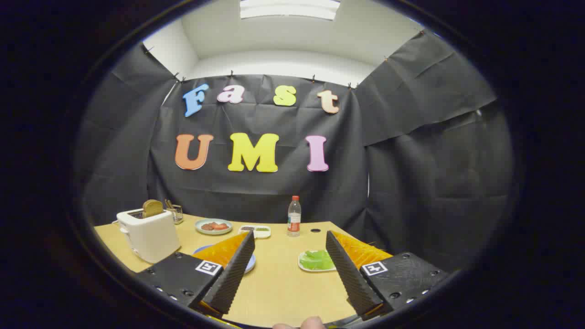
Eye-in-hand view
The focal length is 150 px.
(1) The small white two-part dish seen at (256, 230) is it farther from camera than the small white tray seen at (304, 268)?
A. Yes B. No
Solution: A. Yes
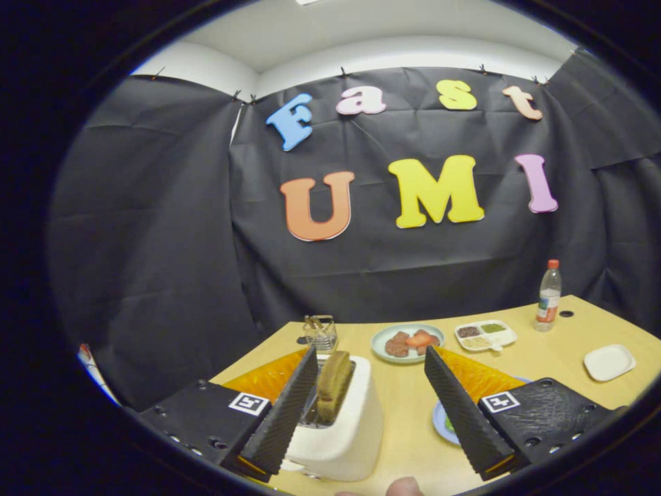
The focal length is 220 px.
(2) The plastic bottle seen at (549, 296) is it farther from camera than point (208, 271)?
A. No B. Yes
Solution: A. No
